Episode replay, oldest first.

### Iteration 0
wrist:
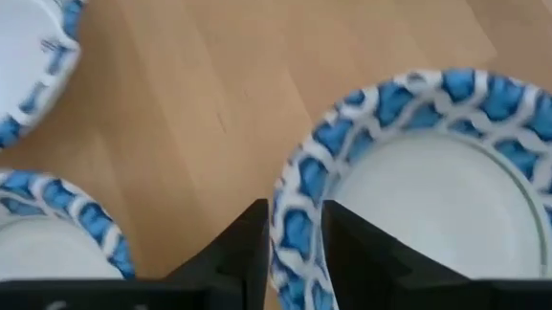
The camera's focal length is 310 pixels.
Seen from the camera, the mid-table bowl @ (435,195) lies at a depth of 0.20 metres.
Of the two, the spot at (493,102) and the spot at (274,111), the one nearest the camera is the spot at (493,102).
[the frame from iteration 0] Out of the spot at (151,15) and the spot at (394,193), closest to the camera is the spot at (394,193).

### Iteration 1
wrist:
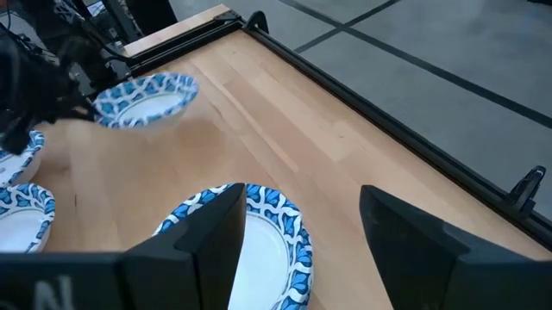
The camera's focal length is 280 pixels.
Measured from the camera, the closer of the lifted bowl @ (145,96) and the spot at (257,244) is the spot at (257,244).
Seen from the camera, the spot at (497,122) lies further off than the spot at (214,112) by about 0.97 metres.
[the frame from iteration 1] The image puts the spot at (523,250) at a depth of 0.31 metres.
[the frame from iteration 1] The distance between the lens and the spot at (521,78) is 1.72 metres.
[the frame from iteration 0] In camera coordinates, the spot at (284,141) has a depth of 0.21 metres.
